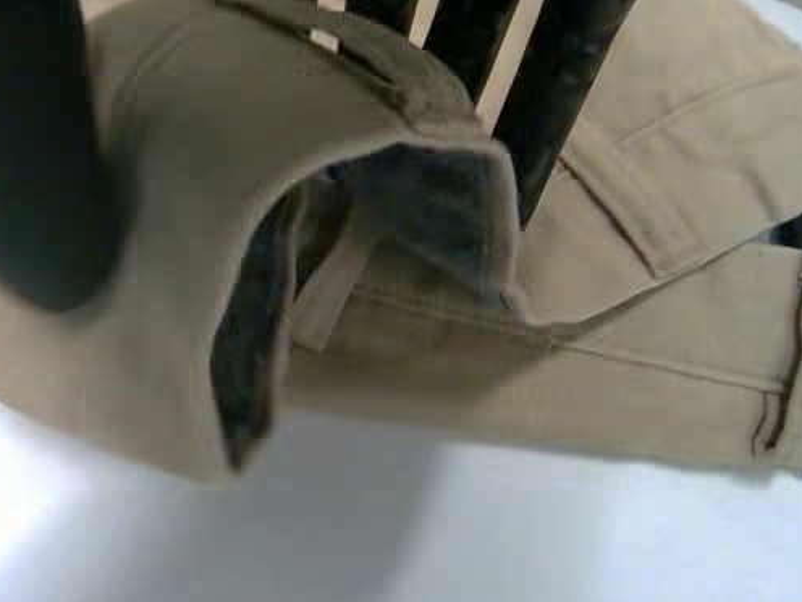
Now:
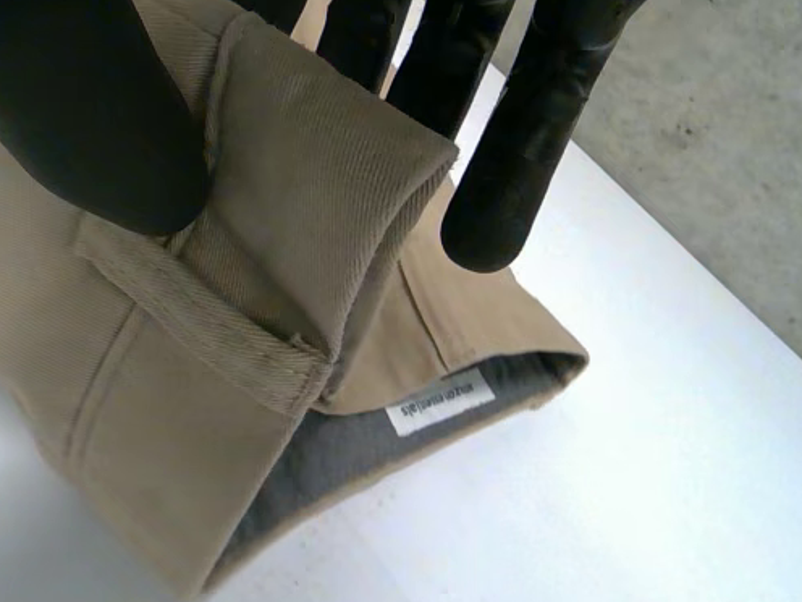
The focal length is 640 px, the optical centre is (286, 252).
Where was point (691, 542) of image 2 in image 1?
out of view
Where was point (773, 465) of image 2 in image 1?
out of view
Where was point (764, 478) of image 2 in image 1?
out of view
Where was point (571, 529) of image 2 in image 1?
out of view
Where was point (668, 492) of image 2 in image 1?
out of view
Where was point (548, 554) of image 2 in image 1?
out of view
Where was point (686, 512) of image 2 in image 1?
out of view
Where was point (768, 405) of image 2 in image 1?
out of view
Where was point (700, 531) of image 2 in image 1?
out of view
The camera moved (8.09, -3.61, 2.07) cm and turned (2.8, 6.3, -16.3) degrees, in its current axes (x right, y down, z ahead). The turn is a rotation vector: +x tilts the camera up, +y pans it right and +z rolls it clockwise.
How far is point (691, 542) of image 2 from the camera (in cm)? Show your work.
Match in image 1: out of view, so can't triangulate
Estimated depth ~ 31.4 cm
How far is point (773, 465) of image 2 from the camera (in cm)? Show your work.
Match in image 1: out of view, so can't triangulate
Estimated depth ~ 40.9 cm
